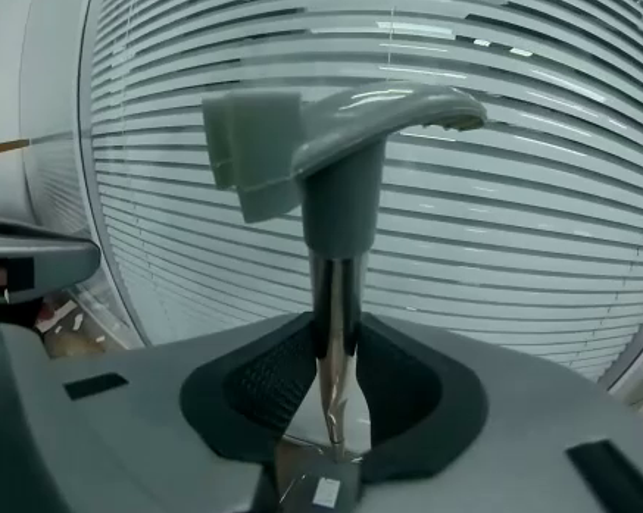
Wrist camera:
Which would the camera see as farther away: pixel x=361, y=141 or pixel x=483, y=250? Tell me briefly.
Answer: Pixel x=483, y=250 lies farther out.
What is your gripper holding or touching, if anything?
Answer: It appears to be holding a grey-green object by its shiny metal shaft.
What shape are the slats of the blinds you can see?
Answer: Long, thin strips
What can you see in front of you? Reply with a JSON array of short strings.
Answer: ["window blinds", "grey-green object with a metal shaft", "black gripper pads"]
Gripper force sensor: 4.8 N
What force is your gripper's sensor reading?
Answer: My gripper force sensor reads 4.8 N.
